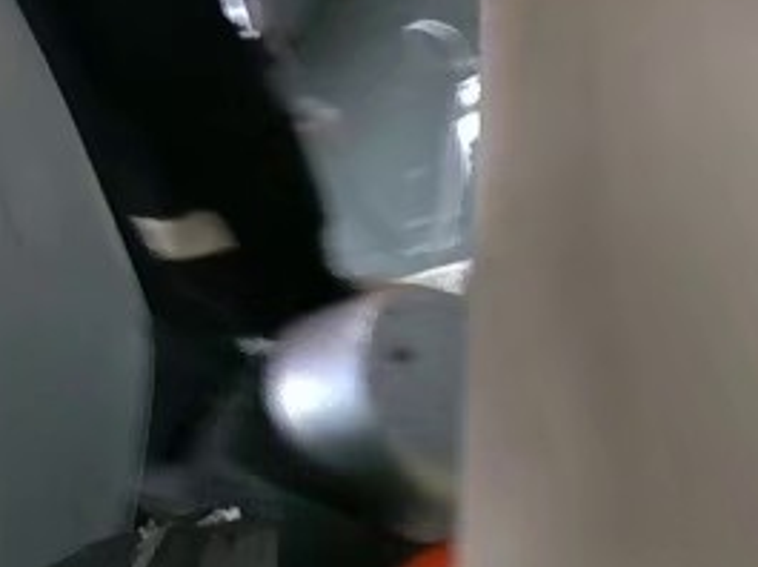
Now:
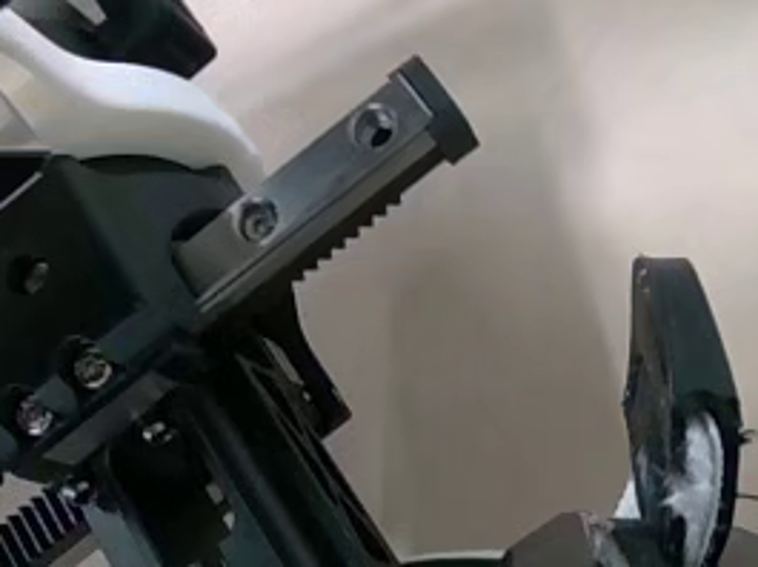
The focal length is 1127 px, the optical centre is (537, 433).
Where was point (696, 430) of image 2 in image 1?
moved
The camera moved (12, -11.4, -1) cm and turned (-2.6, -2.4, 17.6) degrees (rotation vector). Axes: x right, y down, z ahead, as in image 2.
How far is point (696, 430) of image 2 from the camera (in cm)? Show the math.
In image 1: it moved, so can't triangulate
Depth by eye ≈ 7.9 cm
